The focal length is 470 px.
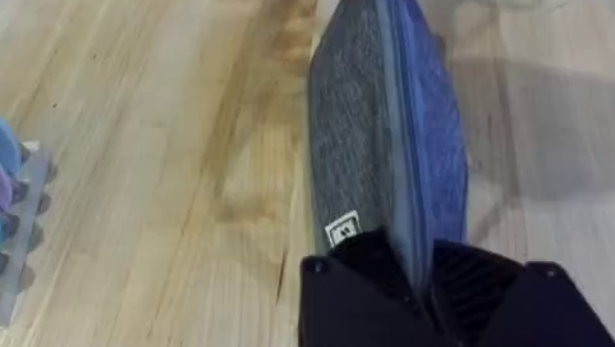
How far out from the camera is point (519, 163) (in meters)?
0.290

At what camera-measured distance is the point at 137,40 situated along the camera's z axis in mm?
387

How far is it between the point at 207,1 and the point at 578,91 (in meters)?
0.293

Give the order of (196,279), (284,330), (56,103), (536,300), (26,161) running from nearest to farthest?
(536,300) < (284,330) < (196,279) < (26,161) < (56,103)

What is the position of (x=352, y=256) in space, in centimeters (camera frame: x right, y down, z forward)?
(1.7, 3.1, 17.1)

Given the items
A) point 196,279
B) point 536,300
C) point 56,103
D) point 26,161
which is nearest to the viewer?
point 536,300

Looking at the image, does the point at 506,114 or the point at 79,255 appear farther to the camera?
the point at 506,114

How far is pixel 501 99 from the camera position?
31.8cm

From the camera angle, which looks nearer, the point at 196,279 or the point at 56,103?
the point at 196,279

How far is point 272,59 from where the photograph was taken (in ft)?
1.178

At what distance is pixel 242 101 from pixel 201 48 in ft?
0.228

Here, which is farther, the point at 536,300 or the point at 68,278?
the point at 68,278

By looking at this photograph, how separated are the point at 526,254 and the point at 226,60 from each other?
24.9cm

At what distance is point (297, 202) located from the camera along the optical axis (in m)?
0.290

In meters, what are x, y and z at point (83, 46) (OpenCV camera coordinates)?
(-0.187, -0.105, 0.390)

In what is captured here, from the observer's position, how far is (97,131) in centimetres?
33.9

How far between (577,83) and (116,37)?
350mm

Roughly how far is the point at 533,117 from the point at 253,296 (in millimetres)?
211

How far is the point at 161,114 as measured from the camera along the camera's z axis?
0.341 m

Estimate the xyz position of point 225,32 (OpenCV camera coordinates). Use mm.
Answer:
(-66, -113, 382)

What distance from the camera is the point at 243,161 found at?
12.25 inches

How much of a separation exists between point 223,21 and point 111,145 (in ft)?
0.456

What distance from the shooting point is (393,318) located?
0.426 feet
